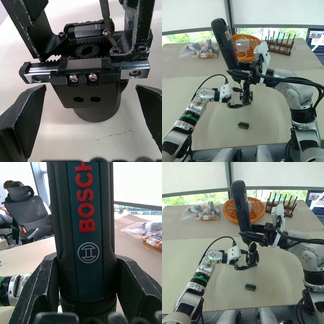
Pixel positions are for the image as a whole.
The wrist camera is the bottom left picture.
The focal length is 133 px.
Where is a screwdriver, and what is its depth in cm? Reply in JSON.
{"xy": [83, 229], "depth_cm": 6.7}
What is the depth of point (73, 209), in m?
0.07
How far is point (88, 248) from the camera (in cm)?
6.9
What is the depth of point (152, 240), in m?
0.48
